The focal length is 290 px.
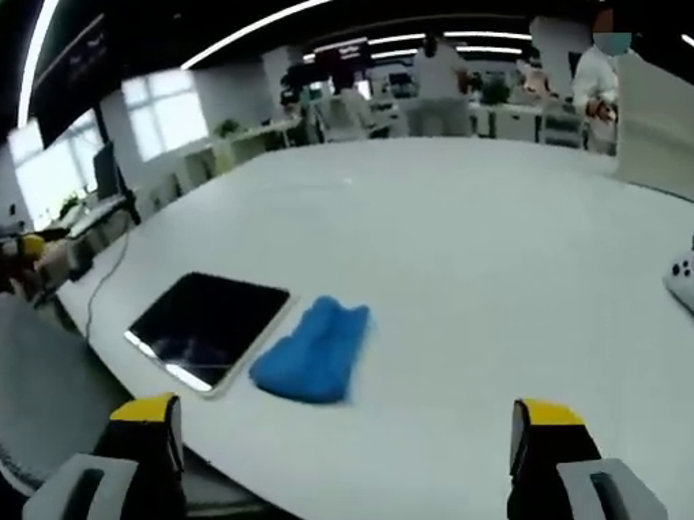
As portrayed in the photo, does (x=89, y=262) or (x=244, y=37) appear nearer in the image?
(x=89, y=262)

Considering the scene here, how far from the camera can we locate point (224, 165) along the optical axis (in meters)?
3.714

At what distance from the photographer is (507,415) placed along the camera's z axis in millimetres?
169

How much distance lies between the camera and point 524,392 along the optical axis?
0.181 meters

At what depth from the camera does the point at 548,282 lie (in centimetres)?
27.9

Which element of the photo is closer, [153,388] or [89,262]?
[153,388]

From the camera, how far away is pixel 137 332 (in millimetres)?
317

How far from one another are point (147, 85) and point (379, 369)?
5.839 m

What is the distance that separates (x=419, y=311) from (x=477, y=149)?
823 millimetres

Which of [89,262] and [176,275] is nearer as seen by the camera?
[176,275]

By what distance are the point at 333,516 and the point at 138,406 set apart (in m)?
0.143

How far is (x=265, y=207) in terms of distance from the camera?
65.3 centimetres

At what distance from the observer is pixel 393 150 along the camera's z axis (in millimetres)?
965

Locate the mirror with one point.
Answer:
(209, 327)

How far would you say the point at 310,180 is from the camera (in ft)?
2.562

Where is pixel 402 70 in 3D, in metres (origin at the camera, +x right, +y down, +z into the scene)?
(1.252, -4.139, 5.177)

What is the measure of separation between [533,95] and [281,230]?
4089 mm

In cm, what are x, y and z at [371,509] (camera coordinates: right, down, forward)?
(1.8, 15.9, 13.2)
